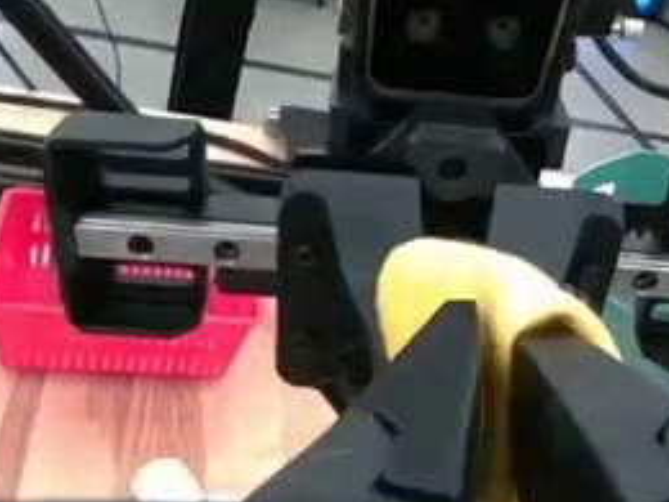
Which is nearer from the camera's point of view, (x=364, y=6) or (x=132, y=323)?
(x=364, y=6)

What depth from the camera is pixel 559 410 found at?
7.8 centimetres

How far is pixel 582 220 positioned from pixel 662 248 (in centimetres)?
4.1

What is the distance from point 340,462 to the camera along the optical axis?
0.218ft

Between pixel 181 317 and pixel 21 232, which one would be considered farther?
pixel 21 232

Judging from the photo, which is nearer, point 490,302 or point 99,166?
point 490,302

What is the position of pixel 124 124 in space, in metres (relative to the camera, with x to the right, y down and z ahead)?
(-0.047, -0.029, 0.195)

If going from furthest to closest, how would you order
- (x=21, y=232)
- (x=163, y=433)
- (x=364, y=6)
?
(x=21, y=232) → (x=163, y=433) → (x=364, y=6)

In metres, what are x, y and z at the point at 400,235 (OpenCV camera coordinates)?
(0.014, -0.003, 0.176)

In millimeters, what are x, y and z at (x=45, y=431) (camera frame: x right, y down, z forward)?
(-152, 95, 467)

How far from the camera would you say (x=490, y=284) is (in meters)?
0.105

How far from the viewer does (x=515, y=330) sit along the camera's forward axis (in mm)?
96

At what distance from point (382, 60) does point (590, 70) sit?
13.201 feet

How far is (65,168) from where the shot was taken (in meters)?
0.195

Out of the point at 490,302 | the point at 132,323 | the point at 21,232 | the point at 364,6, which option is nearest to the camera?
the point at 490,302

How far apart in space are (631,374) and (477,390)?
0.015m

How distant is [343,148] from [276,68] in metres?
2.818

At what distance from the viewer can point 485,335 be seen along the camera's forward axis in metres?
0.102

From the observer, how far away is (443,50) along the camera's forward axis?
0.193m

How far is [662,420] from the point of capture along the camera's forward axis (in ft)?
0.232

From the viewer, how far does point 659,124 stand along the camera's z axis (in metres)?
3.560

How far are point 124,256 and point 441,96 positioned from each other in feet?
0.281
